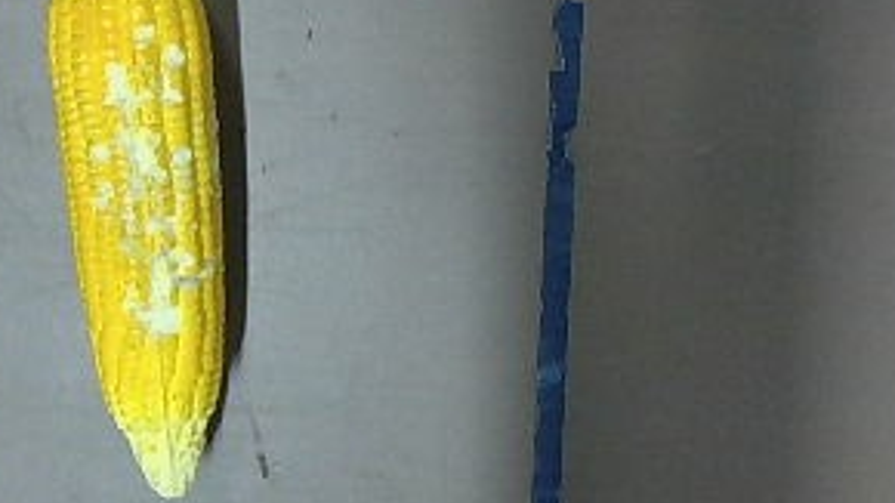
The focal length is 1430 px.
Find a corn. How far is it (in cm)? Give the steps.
Location: (128, 23)
Edges: (71, 237), (221, 219)
Apparent size = √((221 - 71)² + (237 - 219)²) = 151 px
Actual size ≈ 4.8 cm
Depth = focal length × actual size / apparent size = 1430 × 4.8 / 151 = 45.5 cm
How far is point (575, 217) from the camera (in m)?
0.493
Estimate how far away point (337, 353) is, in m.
0.505
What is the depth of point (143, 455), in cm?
47.4
